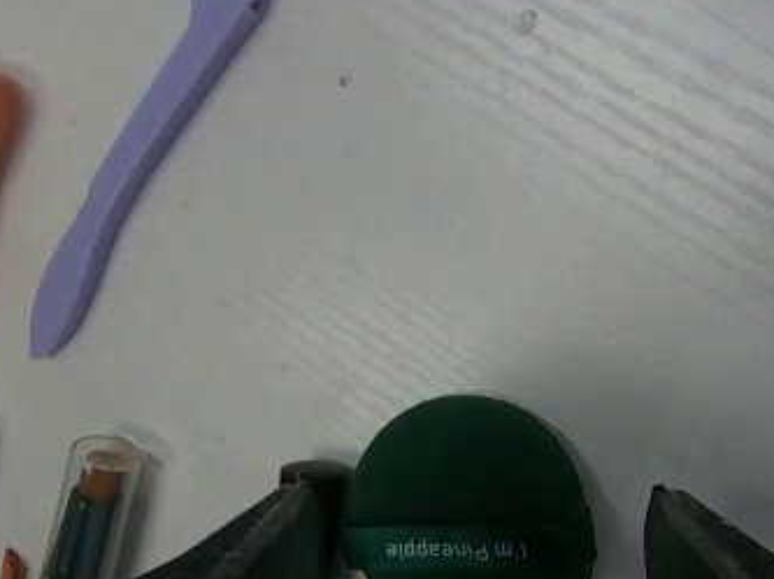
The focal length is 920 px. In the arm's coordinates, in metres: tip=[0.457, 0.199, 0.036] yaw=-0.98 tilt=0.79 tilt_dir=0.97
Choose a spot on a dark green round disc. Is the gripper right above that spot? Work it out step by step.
Dark green round disc: at (468, 510)
Spot straight below the gripper: (523, 473)
Gap right in the image ≈ -0.011 m
Gap up in the image ≈ -0.009 m
Image right, in the arm's axes = (cos(yaw), sin(yaw)) = (cos(-0.98), sin(-0.98)) = (0.557, -0.830)
Image up, in the arm's axes = (-sin(yaw), cos(yaw)) = (0.830, 0.557)
Move = gap right · image right + gap up · image up = -0.011 · (0.557, -0.830) + (-0.009) · (0.830, 0.557) = (-0.014, 0.004) m
Target = tip + move = (0.457, 0.199) + (-0.014, 0.004) = (0.443, 0.203) m
Length of the move = √((-0.014)² + 0.004²) = 0.015 m
Lined up (within 0.02 m)? 0.015 < 0.02, so yes
